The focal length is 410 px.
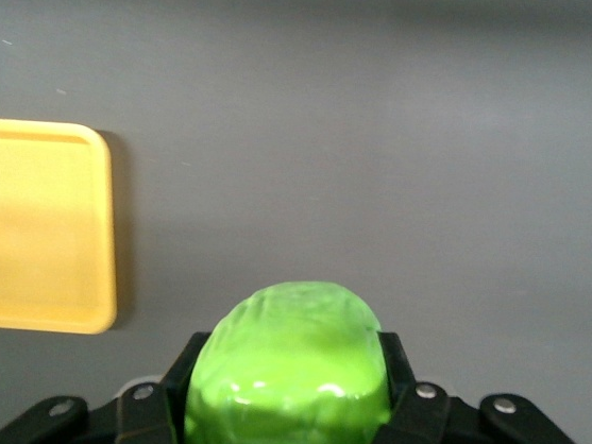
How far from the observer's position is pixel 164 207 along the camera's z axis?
526mm

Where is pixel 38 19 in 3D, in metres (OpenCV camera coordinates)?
(-0.303, -0.239, 0.488)

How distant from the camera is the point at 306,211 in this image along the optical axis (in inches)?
20.21

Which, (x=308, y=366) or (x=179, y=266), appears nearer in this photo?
(x=308, y=366)

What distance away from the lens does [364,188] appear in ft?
1.647

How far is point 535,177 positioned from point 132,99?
1.633 feet

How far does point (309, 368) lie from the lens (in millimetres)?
135

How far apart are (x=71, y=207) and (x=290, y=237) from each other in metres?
0.282

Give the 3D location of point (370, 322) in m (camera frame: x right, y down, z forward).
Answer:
(0.031, 0.041, 0.168)

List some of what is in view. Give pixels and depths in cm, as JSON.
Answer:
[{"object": "tray", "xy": [36, 222], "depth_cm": 54.1}]

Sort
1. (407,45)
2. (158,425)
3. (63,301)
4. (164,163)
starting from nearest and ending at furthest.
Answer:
1. (158,425)
2. (407,45)
3. (164,163)
4. (63,301)

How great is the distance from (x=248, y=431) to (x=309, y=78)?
1.387ft

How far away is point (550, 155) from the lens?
477 millimetres

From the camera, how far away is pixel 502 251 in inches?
19.92

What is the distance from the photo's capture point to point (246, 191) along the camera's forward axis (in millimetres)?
514

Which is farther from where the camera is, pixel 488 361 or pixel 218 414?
pixel 488 361

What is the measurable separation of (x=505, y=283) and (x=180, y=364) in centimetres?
48.8

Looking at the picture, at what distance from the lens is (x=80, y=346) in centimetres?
57.7
